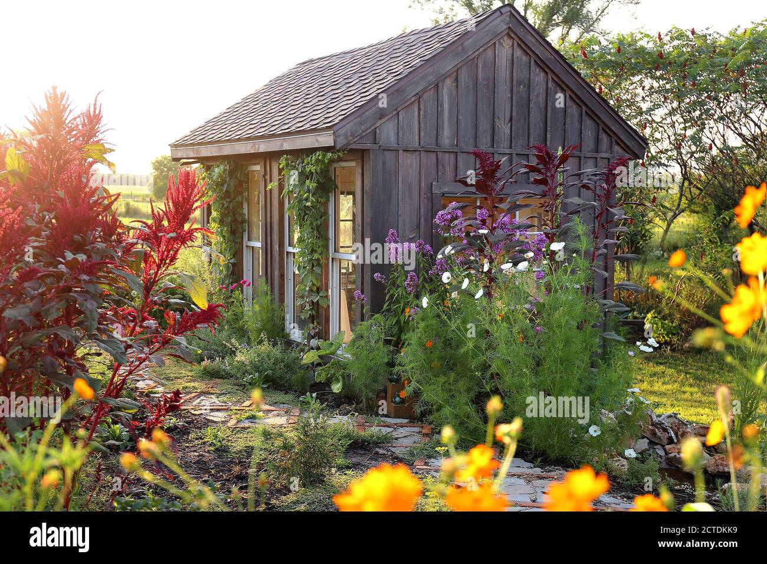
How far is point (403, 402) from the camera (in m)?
6.328
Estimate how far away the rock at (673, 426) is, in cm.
597.7
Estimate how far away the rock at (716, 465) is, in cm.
550.8
